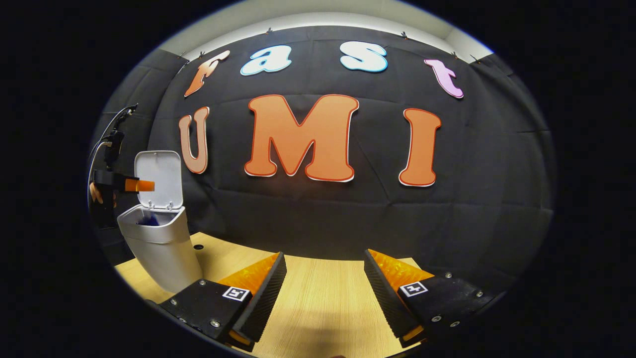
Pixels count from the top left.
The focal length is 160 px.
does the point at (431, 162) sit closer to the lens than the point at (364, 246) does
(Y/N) Y.
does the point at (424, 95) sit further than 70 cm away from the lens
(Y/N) N.
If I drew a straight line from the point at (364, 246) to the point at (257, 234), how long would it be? 41.8 cm.
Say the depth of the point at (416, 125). 41.9 cm.
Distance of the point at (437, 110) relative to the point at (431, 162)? 23.4 cm.
